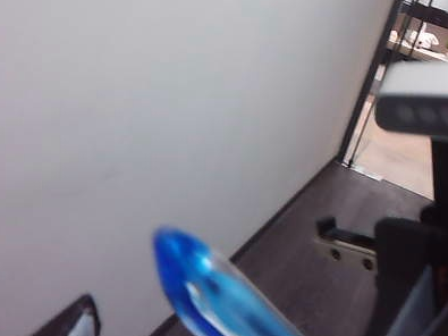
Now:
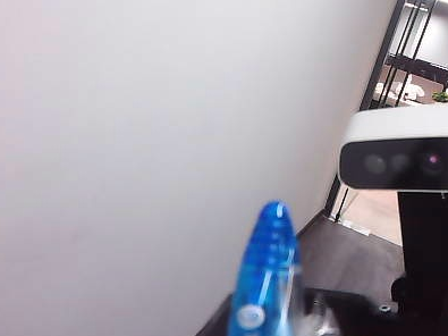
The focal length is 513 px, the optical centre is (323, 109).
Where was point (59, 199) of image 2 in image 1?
[91, 138]
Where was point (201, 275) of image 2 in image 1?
[222, 215]
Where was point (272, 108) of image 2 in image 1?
[290, 54]
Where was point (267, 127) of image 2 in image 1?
[284, 74]
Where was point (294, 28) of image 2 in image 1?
out of view
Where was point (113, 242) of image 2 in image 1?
[142, 181]
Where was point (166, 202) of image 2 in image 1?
[189, 144]
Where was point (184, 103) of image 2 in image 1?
[206, 48]
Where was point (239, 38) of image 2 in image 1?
out of view
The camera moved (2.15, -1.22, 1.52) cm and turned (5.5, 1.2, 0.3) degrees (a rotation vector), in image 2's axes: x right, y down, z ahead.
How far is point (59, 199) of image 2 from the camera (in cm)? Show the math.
Match in image 1: (91, 138)
Lens distortion: small
Without the rotation = (91, 138) rotated by (-5.5, -1.2, -0.3) degrees = (76, 190)
Shift in x = 76 - 59 = 17 px
Pixels from centre = 76 - 323 = -247 px
Depth = (focal length · move right - pixels from centre · move ahead) / shift = (513 · 2.15 - (-247) · 1.52) / 17 = (1102.95 - (-375.44)) / 17 = 1478.39 / 17 = 87.0 cm
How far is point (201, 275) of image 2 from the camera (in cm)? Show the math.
Match in image 1: (222, 215)
Lens distortion: small
Without the rotation = (222, 215) rotated by (-5.5, -1.2, -0.3) degrees = (209, 269)
Shift in x = 209 - 201 = 8 px, too small to triangulate
Depth ≈ 160.0 cm
